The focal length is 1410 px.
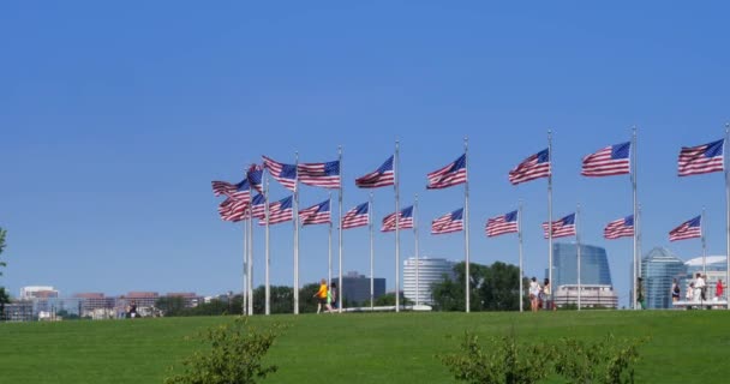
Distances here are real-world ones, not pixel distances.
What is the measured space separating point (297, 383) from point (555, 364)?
8367 millimetres

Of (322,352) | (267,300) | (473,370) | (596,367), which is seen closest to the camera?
(473,370)

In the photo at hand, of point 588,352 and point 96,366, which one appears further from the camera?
point 96,366

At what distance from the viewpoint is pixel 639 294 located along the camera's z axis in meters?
59.8

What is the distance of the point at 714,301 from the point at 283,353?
28392 millimetres

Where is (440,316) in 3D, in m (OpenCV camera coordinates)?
(2.66, 4.41, 50.12)

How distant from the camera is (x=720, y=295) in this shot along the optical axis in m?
71.9

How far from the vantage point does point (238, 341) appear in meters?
27.9

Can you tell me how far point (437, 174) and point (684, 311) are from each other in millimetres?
18447

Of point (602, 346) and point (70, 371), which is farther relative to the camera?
point (70, 371)

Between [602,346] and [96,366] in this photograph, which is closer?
[602,346]

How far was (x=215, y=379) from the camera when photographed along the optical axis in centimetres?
2722

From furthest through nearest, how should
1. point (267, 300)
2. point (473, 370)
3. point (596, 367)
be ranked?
point (267, 300) → point (596, 367) → point (473, 370)

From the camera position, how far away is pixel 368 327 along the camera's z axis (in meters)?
47.0

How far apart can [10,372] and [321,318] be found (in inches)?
616

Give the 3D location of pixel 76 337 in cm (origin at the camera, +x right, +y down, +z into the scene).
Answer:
(-942, 476, 4609)

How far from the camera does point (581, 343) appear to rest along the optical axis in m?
27.8

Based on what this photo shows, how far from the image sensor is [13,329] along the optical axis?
51.2 meters

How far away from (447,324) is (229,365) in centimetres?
1941

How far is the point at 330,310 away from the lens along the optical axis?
6222 centimetres

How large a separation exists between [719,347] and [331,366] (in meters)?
10.7

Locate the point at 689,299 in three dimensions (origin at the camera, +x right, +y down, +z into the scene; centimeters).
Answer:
(1484, 491, 6456)

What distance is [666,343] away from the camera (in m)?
39.7
